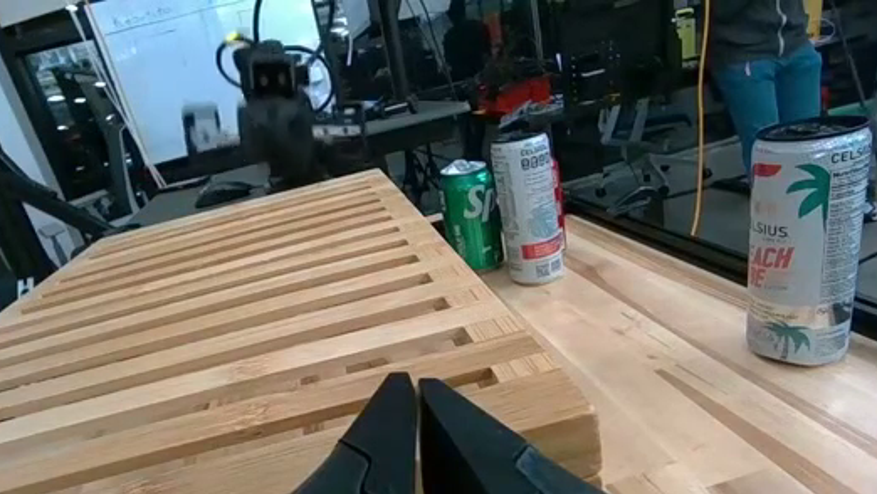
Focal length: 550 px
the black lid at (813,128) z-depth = 0.33 m.
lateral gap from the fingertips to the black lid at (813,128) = 0.26 m right.
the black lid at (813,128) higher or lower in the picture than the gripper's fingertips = Higher.
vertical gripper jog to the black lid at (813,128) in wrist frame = 0.04 m up.
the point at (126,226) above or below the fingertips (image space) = Above.
